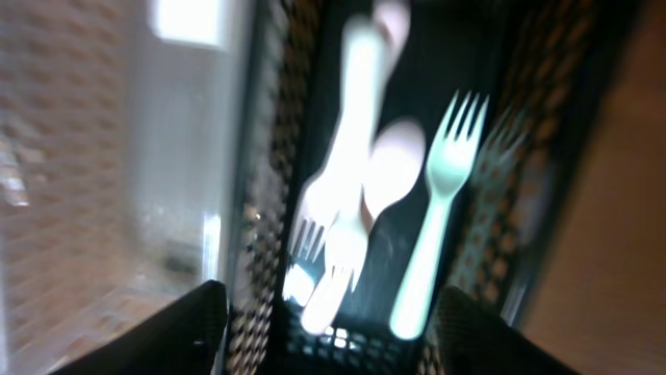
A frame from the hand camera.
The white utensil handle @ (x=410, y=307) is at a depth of 8.8 in.
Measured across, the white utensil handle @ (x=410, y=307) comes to 0.7 in.
